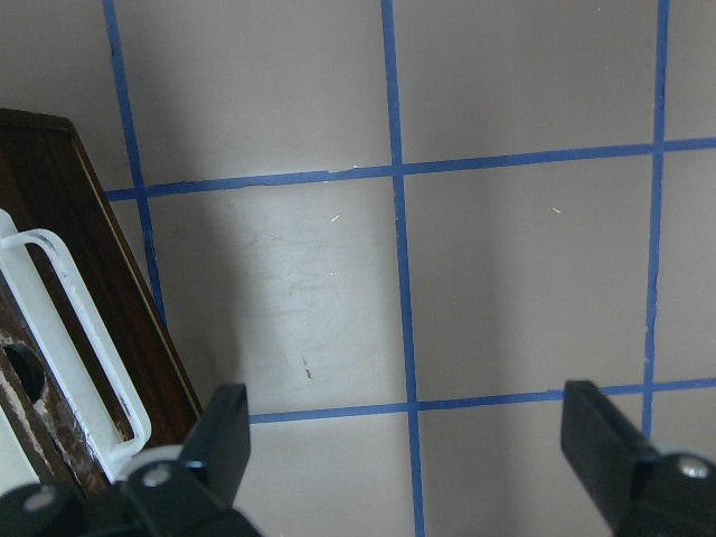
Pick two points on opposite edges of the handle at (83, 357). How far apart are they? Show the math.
Real span: about 16.1 cm
Endpoints: (21, 233), (132, 455)
Span in the image = sqrt((132 - 21)^2 + (455 - 233)^2) = 248 px
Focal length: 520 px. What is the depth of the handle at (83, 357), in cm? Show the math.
Distance from the camera = focal length * real span / span in the image = 520 * 16.1 / 248 = 33.8 cm
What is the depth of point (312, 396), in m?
0.523
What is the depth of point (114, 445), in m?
0.355
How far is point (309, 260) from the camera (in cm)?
49.3
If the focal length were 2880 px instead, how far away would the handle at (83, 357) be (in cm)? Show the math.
Distance from the camera = focal length * real span / span in the image = 2880 * 16.1 / 248 = 187.0 cm
